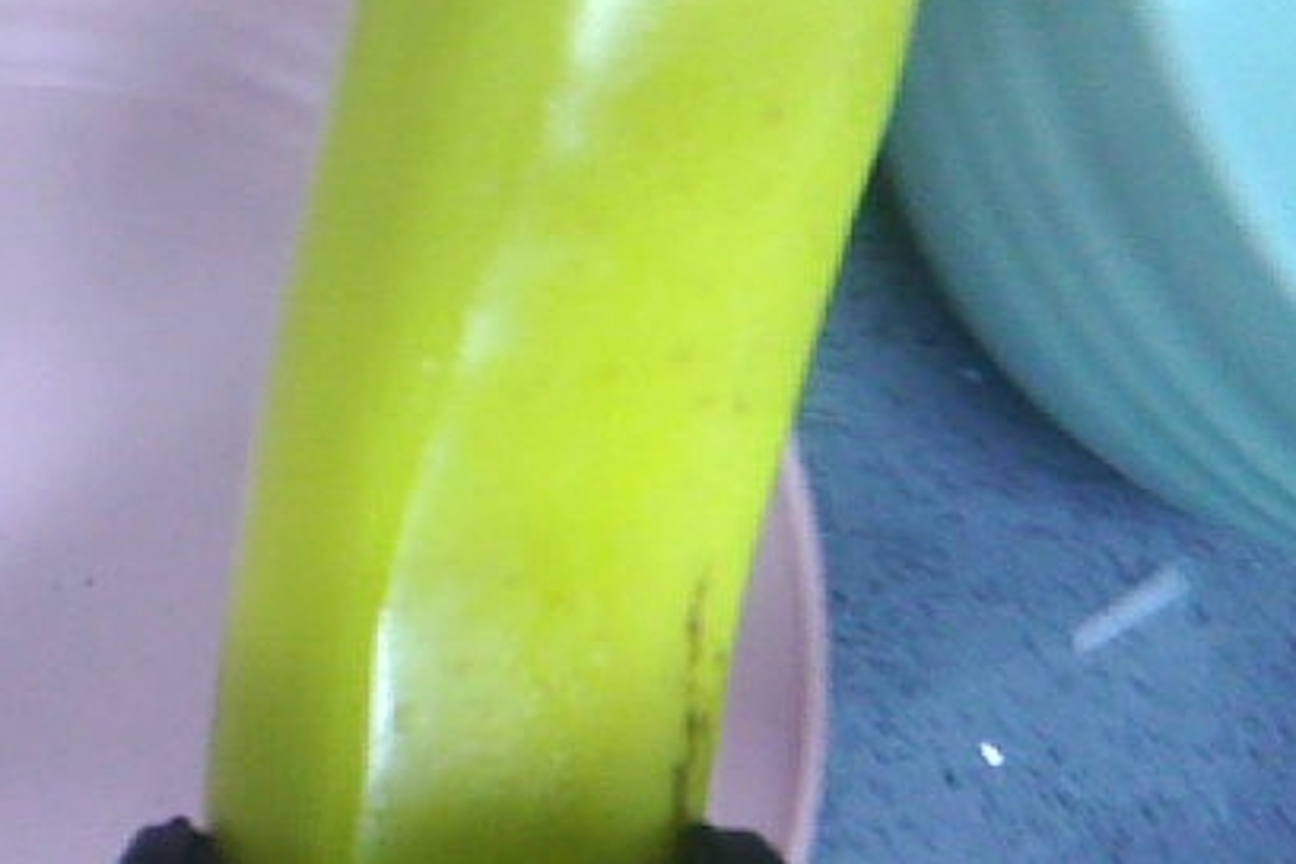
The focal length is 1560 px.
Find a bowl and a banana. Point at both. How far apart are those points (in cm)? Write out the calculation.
Bowl: at (1180, 125), depth: about 15.7 cm
Banana: at (614, 103), depth: about 10.7 cm
Difference across the image: about 6.2 cm
Depth difference = 15.7 - 10.7 = 5.0 cm
Total distance = sqrt(difference across the image^2 + depth difference^2) = sqrt(6.2^2 + 5.0^2) = 8.0 cm
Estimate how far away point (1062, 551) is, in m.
0.26
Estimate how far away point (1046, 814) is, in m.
0.26
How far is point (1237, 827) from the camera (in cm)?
26.8
